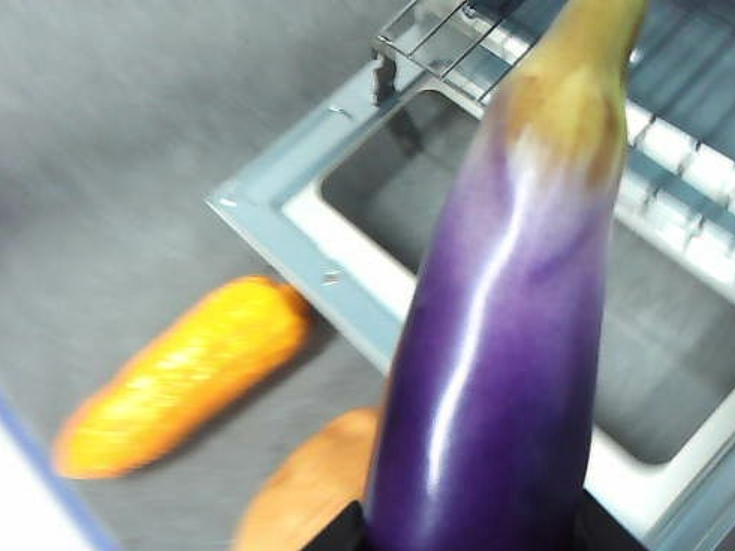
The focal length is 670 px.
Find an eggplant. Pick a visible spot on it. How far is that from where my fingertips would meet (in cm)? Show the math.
Where the fingertips would meet: pixel (469, 519), depth ≈ 12.3 cm
Eggplant: pixel (476, 475), depth ≈ 9.2 cm
Ahead = object depth - fingertip depth = 9.2 - 12.3 = -3.1 cm
Right of the fingertips ≈ 0.1 cm
Down from the fingertips ≈ -1.3 cm
Distance = √(ahead² + right² + down²) = √((-3.1)² + 0.1² + (-1.3)²) = 3.4 cm
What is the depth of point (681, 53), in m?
0.385
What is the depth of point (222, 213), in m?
0.352
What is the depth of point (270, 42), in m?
0.450
